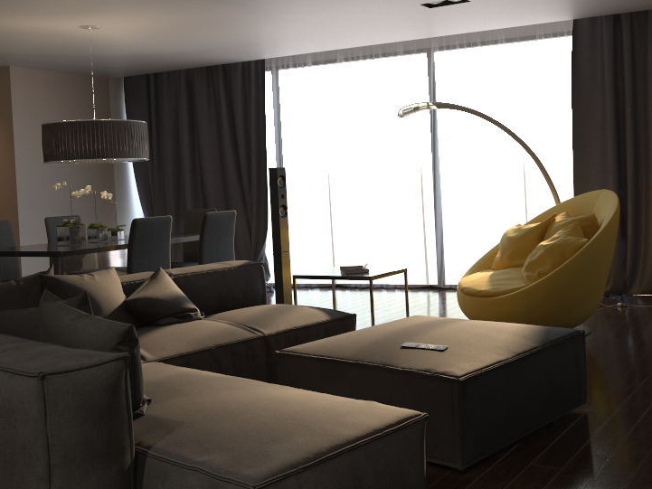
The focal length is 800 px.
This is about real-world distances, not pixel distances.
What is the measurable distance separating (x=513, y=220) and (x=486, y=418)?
4880 mm

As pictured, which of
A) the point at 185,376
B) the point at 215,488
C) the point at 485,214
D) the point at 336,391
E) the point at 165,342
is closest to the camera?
the point at 215,488

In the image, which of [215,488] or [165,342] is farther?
[165,342]

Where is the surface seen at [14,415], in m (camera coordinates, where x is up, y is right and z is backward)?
(-0.46, -0.83, -2.28)

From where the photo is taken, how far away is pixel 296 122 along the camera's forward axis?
887 centimetres

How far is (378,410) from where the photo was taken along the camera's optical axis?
2596mm

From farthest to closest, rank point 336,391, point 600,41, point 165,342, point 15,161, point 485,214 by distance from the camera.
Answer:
1. point 15,161
2. point 485,214
3. point 600,41
4. point 165,342
5. point 336,391

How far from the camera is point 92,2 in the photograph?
18.8 ft

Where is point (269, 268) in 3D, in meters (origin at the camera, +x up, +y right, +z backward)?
(-0.27, -0.63, -9.12)

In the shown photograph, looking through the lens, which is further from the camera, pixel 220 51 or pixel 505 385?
pixel 220 51

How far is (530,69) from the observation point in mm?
7502

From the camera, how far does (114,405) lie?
232 centimetres

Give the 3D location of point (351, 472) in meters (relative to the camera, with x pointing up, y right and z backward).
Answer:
(-0.65, 0.07, -2.31)

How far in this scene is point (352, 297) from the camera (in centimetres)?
797

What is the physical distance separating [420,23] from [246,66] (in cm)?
276

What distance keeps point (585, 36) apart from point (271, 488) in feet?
19.4

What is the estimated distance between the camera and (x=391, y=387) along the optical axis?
3.23m

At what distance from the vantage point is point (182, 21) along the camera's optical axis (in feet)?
21.1

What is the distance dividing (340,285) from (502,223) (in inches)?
77.2

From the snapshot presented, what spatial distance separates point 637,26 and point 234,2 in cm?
353

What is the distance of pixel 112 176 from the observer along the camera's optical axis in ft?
31.5

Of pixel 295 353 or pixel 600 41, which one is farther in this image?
pixel 600 41

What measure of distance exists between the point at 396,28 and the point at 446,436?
4.73 meters
